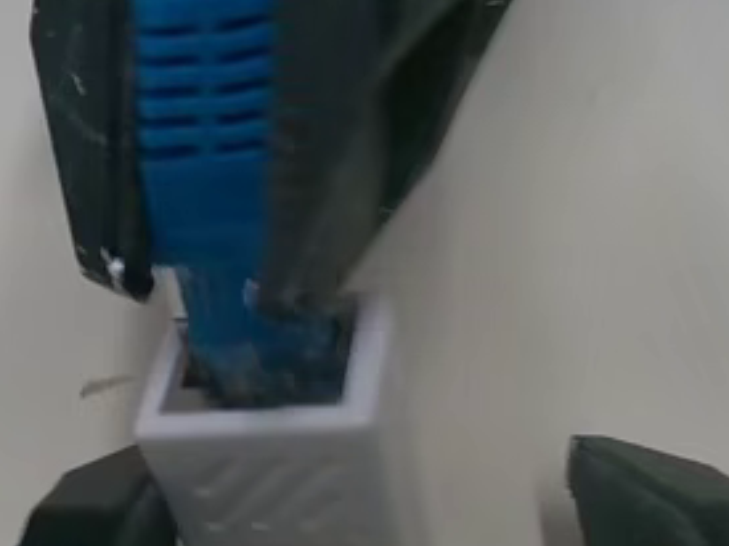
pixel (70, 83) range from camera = 3.0 in.
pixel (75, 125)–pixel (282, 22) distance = 0.7 in.
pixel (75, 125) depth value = 3.0 in.
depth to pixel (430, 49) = 2.9 in.
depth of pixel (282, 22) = 2.7 in.
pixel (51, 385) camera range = 4.9 in.
